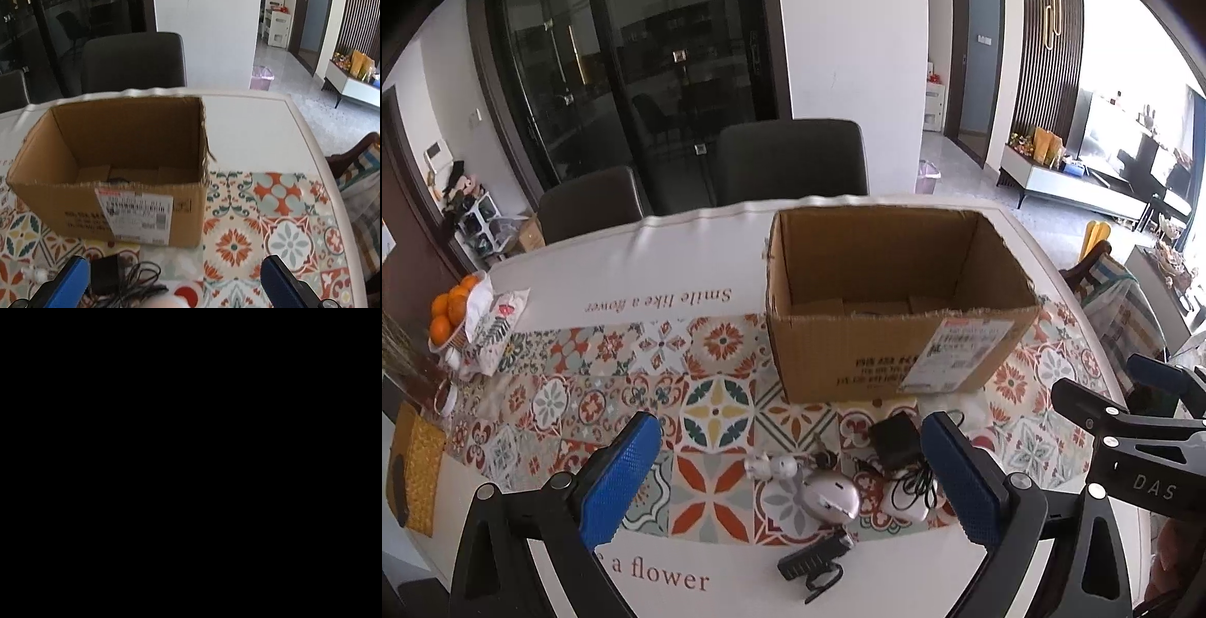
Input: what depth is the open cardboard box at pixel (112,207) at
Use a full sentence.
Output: In camera coordinates, the open cardboard box at pixel (112,207) has a depth of 0.215 m.
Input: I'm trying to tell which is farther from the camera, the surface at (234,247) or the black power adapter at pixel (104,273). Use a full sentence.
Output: Measured from the camera, the farther of the surface at (234,247) and the black power adapter at pixel (104,273) is the surface at (234,247).
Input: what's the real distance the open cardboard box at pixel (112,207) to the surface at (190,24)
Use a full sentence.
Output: In the real scene, the open cardboard box at pixel (112,207) and the surface at (190,24) are separated by 1.294 m, point to point.
